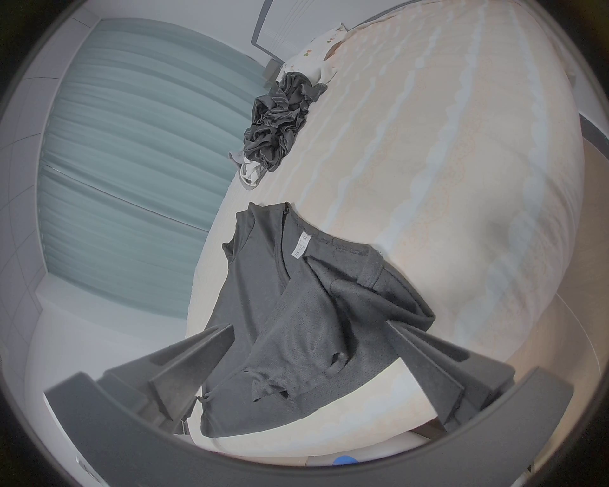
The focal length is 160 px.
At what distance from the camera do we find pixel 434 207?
9.4 centimetres

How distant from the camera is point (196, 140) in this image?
1141mm

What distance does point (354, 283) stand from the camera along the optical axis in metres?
0.122

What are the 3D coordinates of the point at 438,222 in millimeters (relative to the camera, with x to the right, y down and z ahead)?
(89, -14, 90)

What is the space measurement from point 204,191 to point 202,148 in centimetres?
41.0

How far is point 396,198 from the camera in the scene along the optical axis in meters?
0.120

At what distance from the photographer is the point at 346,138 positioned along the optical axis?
0.199m

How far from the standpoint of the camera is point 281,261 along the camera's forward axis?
220 mm

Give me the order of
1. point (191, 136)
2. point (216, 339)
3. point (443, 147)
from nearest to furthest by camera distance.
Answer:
point (216, 339), point (443, 147), point (191, 136)

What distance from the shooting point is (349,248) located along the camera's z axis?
13.8 cm

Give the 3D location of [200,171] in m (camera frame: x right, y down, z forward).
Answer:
(-0.968, -0.678, 1.298)

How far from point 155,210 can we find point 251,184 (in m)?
1.544

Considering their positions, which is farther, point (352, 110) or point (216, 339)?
point (352, 110)

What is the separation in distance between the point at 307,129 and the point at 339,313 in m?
0.369

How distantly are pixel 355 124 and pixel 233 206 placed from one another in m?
0.606

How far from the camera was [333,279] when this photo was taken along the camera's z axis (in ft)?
0.449

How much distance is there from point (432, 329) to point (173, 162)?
183.3 centimetres

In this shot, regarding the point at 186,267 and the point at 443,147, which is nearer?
the point at 443,147

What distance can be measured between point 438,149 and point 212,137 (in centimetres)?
168.5

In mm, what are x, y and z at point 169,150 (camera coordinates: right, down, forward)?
(-1198, -831, 1072)

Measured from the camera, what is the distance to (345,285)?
0.126 metres

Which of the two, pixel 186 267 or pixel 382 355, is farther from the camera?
pixel 186 267

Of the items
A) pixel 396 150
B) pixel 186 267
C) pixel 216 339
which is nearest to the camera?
pixel 216 339
